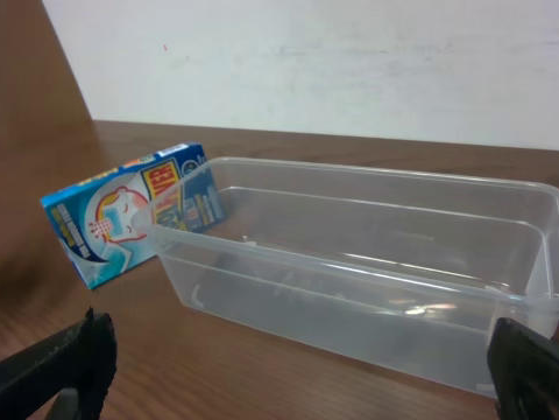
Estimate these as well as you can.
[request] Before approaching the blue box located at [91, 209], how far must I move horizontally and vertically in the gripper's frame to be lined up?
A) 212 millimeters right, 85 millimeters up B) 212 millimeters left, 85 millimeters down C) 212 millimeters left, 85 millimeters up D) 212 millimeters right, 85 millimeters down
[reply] B
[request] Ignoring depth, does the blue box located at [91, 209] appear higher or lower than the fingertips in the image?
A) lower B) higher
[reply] B
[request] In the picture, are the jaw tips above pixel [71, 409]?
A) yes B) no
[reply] A
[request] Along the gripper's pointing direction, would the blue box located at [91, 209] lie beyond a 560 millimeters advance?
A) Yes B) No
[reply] B
